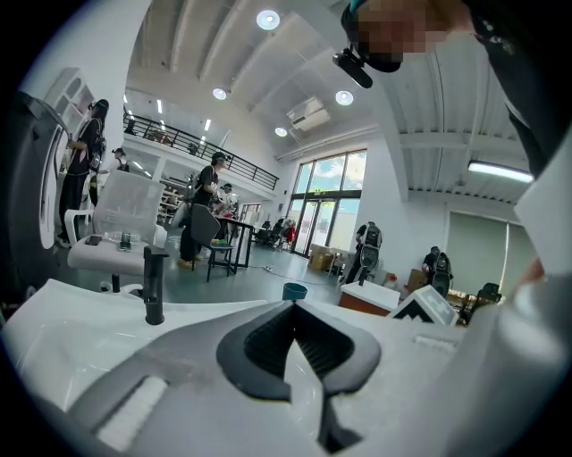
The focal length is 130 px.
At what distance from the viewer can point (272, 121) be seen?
541.1 centimetres

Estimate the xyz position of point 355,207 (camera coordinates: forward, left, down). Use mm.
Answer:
(3989, -2106, -755)

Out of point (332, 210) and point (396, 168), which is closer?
point (396, 168)

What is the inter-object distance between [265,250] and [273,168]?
4587 millimetres

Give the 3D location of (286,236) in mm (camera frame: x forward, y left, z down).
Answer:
(5229, 98, 194)

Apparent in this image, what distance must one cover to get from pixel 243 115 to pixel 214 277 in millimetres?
7255

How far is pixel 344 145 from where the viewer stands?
13.755ft

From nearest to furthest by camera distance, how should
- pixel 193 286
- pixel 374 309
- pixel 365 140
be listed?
pixel 374 309, pixel 193 286, pixel 365 140

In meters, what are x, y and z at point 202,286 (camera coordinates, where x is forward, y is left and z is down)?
(1.177, 0.881, 0.561)

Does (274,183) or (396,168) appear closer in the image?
(396,168)

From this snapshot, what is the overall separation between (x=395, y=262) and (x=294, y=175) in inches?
207.62

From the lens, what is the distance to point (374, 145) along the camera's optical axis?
11.098ft

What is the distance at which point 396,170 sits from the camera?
187.0 centimetres

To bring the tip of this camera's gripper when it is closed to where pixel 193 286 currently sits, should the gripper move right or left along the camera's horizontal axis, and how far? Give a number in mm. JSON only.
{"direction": "left", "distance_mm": 941}

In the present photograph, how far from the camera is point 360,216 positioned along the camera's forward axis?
11.491 feet

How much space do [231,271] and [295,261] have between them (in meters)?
2.307

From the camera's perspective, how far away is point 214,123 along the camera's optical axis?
4.746m

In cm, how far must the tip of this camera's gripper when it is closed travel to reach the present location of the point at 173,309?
37.6

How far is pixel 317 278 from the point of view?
2.719m

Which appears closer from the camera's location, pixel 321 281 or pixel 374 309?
pixel 374 309

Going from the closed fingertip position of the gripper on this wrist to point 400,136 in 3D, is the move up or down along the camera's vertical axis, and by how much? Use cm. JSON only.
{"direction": "up", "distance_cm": 137.6}

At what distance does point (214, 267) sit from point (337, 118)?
587.9cm

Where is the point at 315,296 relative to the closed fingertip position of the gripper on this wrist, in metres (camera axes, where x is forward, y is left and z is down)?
(1.609, -0.362, 0.850)

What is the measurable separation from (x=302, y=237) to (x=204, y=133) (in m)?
7.043

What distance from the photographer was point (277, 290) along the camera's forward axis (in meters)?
1.636

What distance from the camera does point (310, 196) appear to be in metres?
5.365

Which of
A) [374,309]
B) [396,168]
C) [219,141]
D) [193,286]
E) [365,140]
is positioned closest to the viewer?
[374,309]
